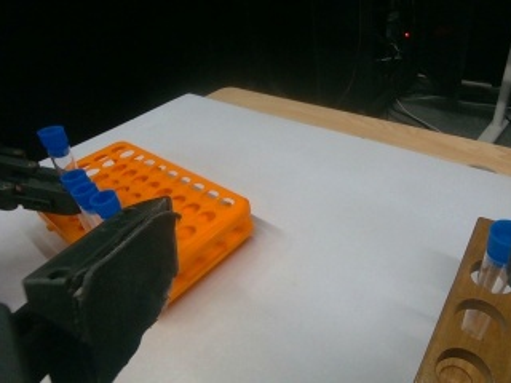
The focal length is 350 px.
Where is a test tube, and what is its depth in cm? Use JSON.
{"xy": [51, 134], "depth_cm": 24.3}
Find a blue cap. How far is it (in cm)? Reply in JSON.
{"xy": [502, 229], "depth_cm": 15.8}
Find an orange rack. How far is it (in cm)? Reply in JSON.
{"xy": [213, 227], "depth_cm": 29.5}
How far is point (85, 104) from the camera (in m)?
1.06
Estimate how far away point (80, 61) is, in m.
1.02
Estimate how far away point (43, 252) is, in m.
0.36
